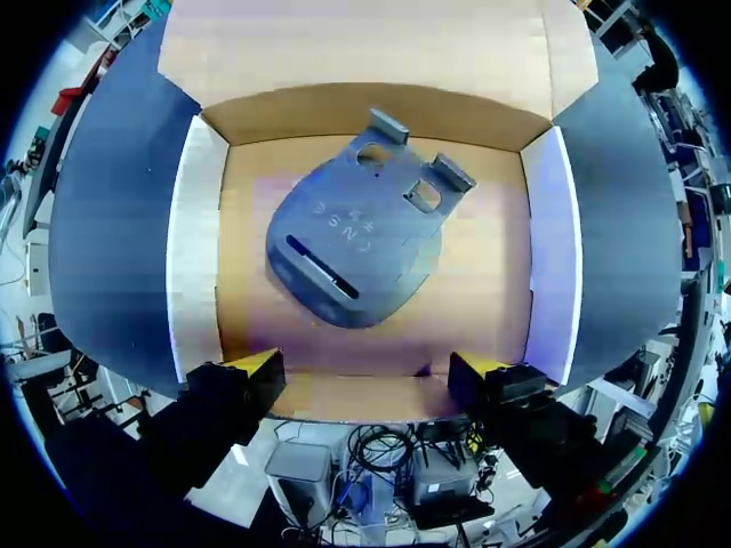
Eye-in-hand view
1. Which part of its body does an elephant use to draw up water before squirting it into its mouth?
An elephant uses its trunk to draw up water.
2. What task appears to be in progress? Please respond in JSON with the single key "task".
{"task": "placing an item into a container or taking it out"}
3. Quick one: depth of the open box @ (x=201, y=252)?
0.110 m
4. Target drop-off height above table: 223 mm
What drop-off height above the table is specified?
223 mm
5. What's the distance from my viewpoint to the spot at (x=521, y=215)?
0.118 m
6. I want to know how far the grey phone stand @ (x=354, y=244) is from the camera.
0.099 m
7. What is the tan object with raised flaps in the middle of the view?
It is an open cardboard box.
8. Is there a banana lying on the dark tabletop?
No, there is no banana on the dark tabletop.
